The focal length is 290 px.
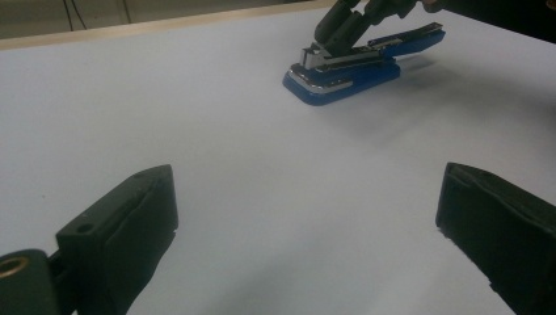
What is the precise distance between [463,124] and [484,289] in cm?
16.5

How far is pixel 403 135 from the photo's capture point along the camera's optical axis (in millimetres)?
245

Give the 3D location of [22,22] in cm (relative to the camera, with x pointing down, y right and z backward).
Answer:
(-50.4, -95.4, -105.9)

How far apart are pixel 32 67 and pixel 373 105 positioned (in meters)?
0.332

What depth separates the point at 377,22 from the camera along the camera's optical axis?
250 mm

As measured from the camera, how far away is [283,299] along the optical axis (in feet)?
0.461

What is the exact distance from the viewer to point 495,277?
0.069 m

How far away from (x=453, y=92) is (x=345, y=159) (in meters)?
0.180

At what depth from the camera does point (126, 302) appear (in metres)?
0.068

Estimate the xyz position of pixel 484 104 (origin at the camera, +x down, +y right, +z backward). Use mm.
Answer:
(-56, 216, -296)

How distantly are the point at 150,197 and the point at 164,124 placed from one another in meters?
0.167

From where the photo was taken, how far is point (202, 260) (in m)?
0.151

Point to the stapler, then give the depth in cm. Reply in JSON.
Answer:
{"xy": [341, 74], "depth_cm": 28.0}

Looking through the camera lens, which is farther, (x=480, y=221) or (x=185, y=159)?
(x=185, y=159)

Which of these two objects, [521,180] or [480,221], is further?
[521,180]

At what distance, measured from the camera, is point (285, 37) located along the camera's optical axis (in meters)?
0.375

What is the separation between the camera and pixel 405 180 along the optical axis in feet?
0.677

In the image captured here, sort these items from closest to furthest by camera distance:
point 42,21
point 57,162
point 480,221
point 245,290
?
1. point 480,221
2. point 245,290
3. point 57,162
4. point 42,21
